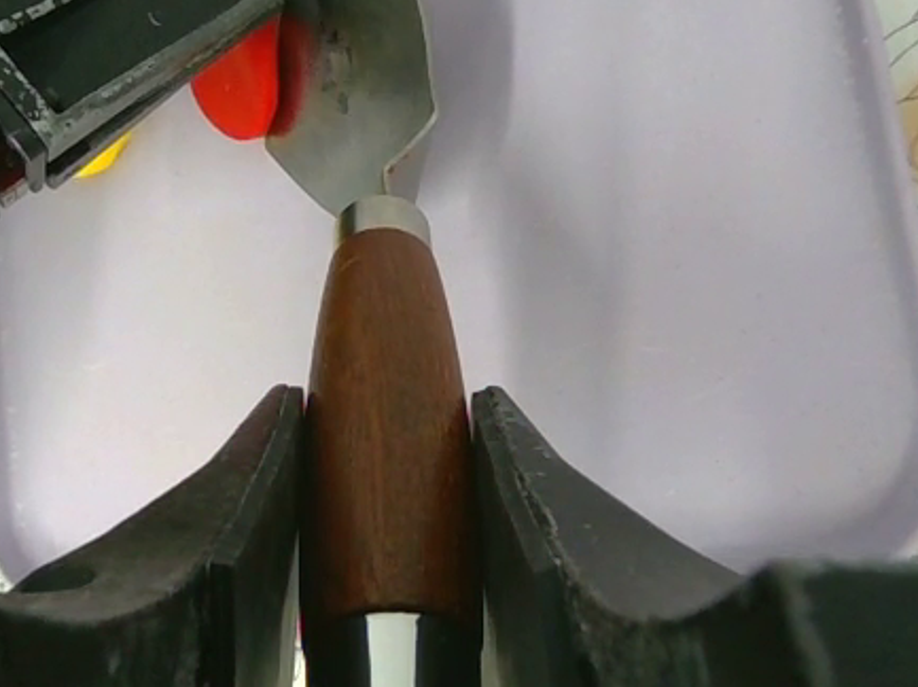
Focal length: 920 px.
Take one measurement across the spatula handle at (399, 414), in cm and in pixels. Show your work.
Physical size: about 2.2 cm
Edge pixels: (308, 414), (465, 414)
Apparent size = 465 - 308 = 157 px
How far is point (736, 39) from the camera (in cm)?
20.7
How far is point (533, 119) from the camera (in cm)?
23.3
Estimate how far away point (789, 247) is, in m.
0.199
